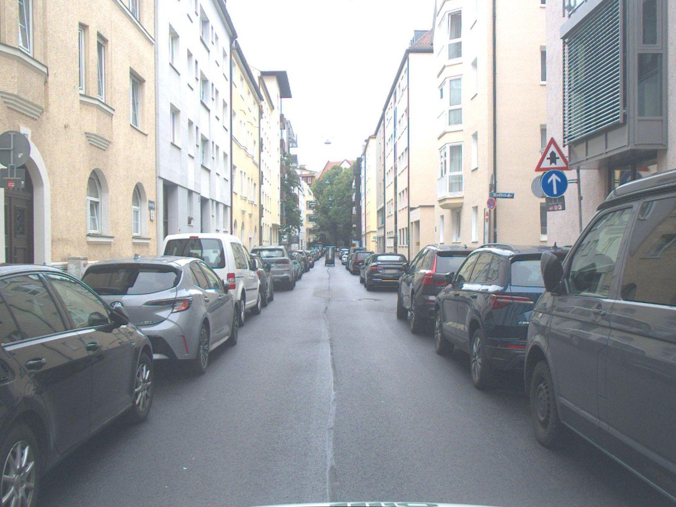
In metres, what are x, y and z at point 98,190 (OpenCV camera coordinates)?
(-6.36, -1.59, 18.19)

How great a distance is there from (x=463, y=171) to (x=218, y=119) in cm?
1377

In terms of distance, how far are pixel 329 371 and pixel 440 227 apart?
89.9 ft

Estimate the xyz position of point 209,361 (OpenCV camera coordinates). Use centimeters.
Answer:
(-160, 128, 853)

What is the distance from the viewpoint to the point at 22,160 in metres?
11.5

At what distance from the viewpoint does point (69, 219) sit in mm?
15315

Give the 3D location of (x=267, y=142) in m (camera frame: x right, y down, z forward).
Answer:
(-6.95, -10.46, 67.50)

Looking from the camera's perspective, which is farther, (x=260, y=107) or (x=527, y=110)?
(x=260, y=107)

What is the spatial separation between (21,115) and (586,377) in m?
11.8

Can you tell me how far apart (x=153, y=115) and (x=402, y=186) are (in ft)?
105

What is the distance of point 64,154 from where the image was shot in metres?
15.1

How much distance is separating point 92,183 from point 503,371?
1353cm

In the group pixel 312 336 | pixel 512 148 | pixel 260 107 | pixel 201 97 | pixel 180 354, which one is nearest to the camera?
pixel 180 354

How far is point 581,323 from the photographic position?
15.9 feet

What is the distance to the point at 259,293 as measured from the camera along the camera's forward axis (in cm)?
1618

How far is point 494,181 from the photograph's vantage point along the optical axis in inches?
957

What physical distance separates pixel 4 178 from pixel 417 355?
7393 millimetres

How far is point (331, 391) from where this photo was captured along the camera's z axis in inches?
292

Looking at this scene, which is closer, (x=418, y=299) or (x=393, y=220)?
(x=418, y=299)

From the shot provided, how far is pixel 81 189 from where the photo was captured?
634 inches

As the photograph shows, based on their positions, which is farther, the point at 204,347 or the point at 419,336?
the point at 419,336

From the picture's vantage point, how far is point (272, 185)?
7131 centimetres

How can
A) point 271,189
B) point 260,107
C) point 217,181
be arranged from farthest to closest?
point 271,189
point 260,107
point 217,181
